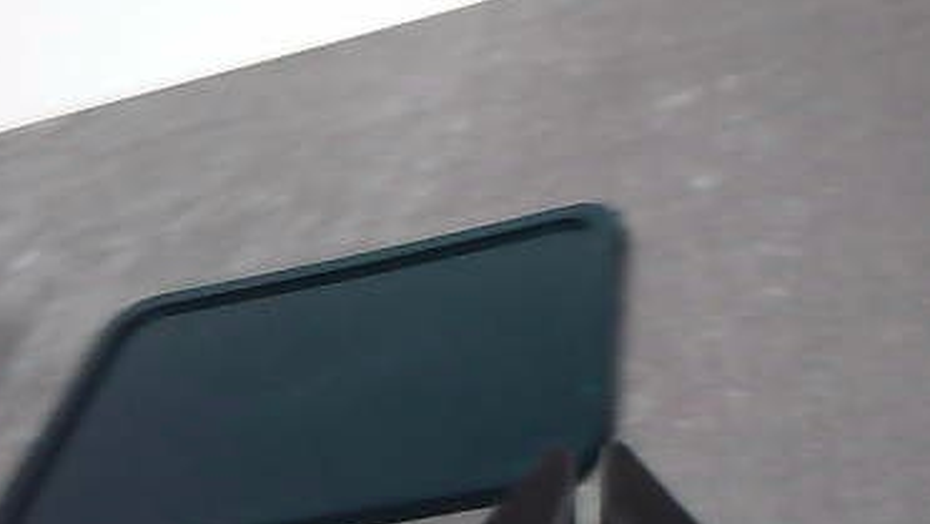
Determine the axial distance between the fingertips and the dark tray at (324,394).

Roughly 30.7 centimetres

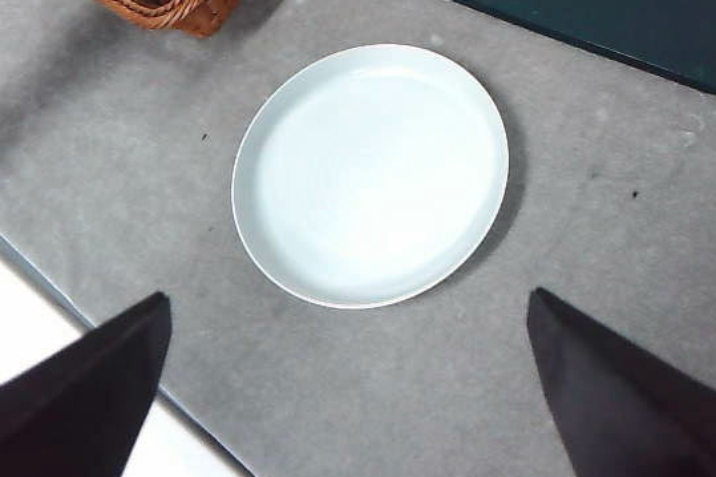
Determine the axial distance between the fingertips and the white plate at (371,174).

Roughly 26.7 centimetres

